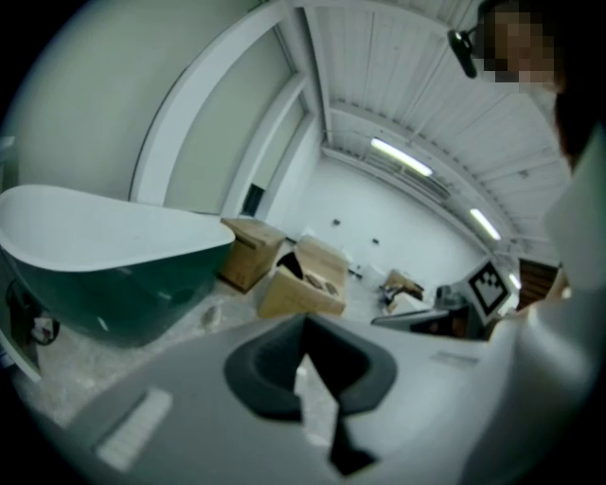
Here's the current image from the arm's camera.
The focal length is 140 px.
In this picture, how far from the camera is point (x=223, y=267)? Answer: 115 centimetres
Depth reading at point (x=320, y=159)? Answer: 330 centimetres
which of point (x=368, y=294) and point (x=332, y=251) does the camera see from farther away Answer: Point (x=368, y=294)
camera to point (x=377, y=265) distance pls Answer: 337 centimetres
how far away is point (x=326, y=242) from the camera in this shot Answer: 354 centimetres
depth of point (x=346, y=151) Answer: 323 centimetres
